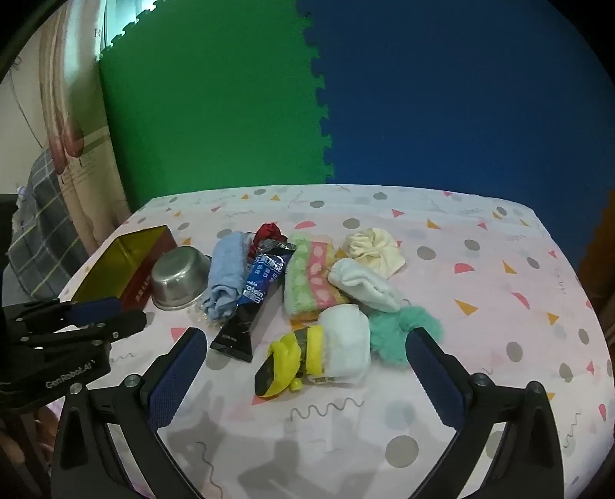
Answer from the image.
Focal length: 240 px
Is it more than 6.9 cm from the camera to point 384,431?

yep

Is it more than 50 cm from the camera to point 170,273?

nope

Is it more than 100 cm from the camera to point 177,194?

nope

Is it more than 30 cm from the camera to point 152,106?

yep

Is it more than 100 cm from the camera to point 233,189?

nope

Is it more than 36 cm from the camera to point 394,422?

nope

